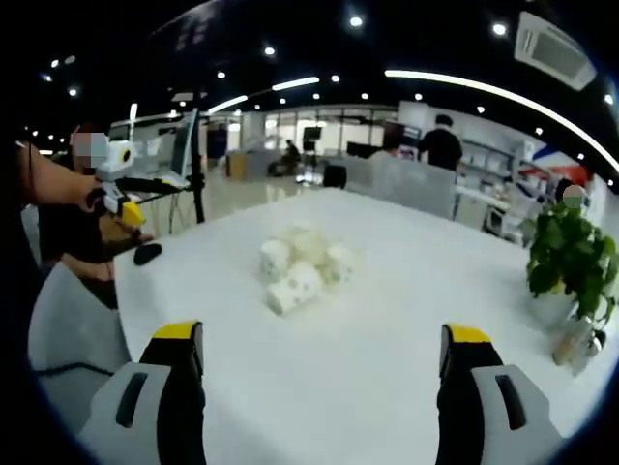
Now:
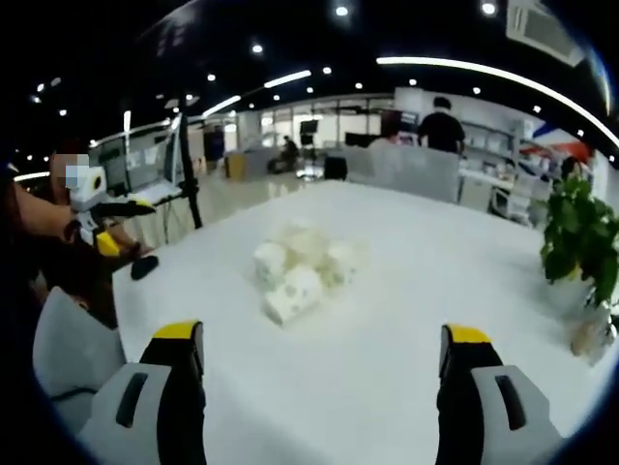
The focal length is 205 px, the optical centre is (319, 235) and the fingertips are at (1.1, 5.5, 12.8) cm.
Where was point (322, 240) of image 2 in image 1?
[323, 241]
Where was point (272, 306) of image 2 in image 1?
[275, 297]
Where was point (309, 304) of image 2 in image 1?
[308, 297]
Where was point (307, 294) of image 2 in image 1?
[308, 288]
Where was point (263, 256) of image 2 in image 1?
[269, 250]
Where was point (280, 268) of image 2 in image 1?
[285, 262]
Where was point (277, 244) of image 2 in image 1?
[281, 241]
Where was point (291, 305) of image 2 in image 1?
[293, 297]
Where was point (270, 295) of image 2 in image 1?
[273, 287]
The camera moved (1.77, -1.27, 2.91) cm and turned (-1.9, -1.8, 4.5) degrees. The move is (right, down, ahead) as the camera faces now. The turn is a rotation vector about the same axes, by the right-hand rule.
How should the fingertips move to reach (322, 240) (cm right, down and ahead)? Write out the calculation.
In image 1: (323, 241)
Lens distortion: small
Corrected for the turn = (323, 241) rotated by (1.9, 1.8, -4.5) degrees = (330, 234)
Shift in x = 330 − 322 = 8 px, too small to triangulate
Estimated depth ≈ 37.2 cm
Right of the camera = (x − centre x) × depth ÷ focal length = (322 − 319) × 37.2 ÷ 205 = 0.5 cm
Down from the camera = (y − centre y) × depth ÷ focal length = (240 − 235) × 37.2 ÷ 205 = 0.9 cm
From the fingertips = (right, down, depth) − fingertips = (0.5, 0.9, 37.2) − (1.1, 5.5, 12.8) = (-0.6, -4.6, 24.4) cm
Between the fingers? no
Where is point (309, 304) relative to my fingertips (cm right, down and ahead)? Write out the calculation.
In image 1: (308, 297)
Lens distortion: small
Corrected for the turn = (308, 297) rotated by (1.9, 1.8, -4.5) degrees = (319, 290)
Shift in y = 290 − 304 = -14 px
Pixels from centre = 290 − 235 = 55 px
Depth = (focal length × move down − pixels from centre × move ahead) ÷ shift = (205 × (-1.27) − 55 × 2.91) ÷ (-14) = (-260.35 − 160.05) ÷ (-14) = -420.4 ÷ (-14) = 30.0 cm
Right of the camera ≈ -1.6 cm
Down from the camera ≈ 10.5 cm
From the fingertips = (right, down, depth) − fingertips = (-1.6, 10.5, 30.0) − (1.1, 5.5, 12.8) = (-2.7, 5.0, 17.2) cm
Between the fingers? no
